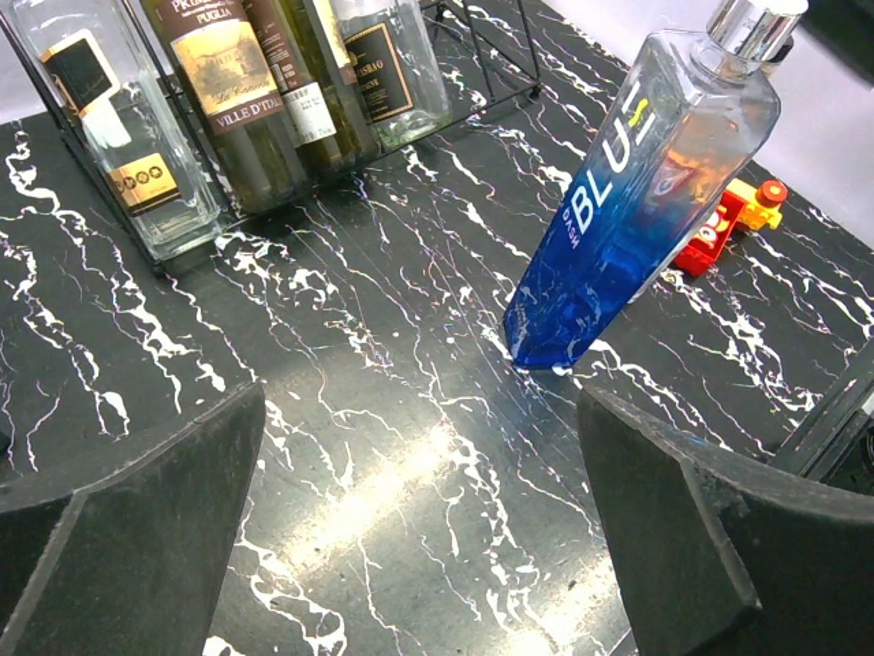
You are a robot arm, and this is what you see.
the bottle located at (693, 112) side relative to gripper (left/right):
right
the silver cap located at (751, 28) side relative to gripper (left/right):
right
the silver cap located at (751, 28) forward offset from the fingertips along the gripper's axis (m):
0.17
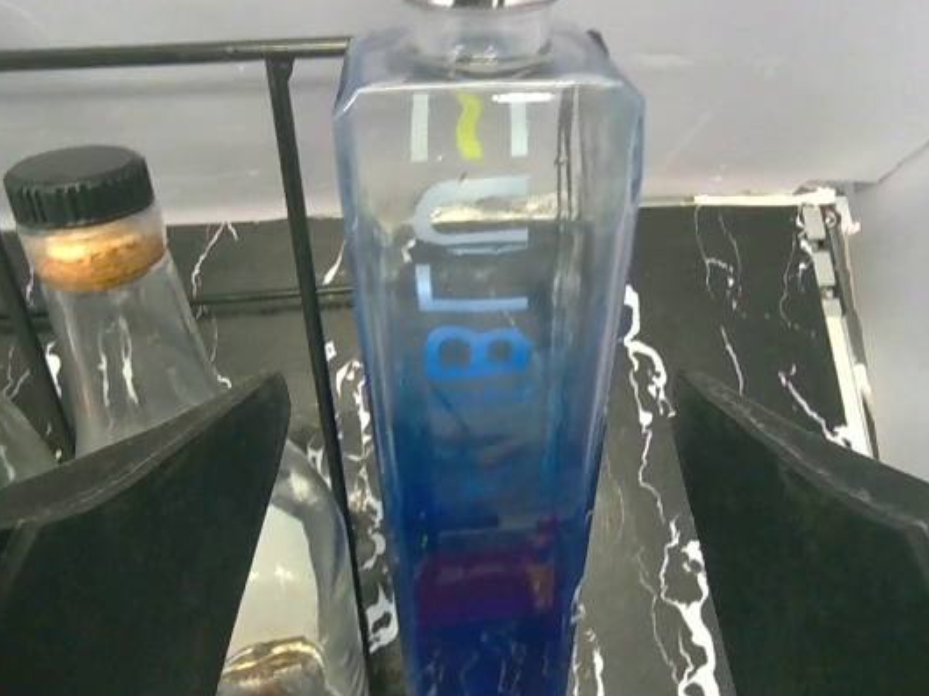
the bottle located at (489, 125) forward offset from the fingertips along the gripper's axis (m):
0.03
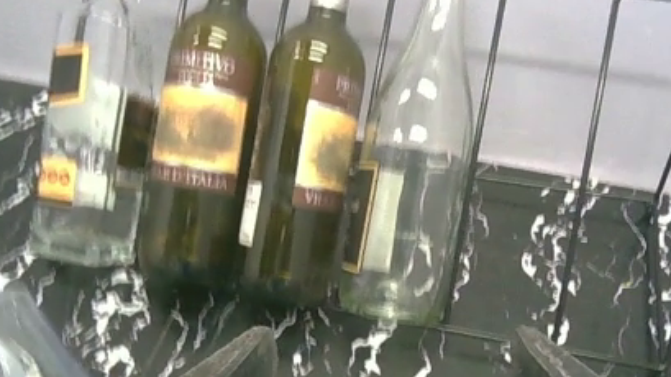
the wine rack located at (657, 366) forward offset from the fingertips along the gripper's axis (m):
0.17
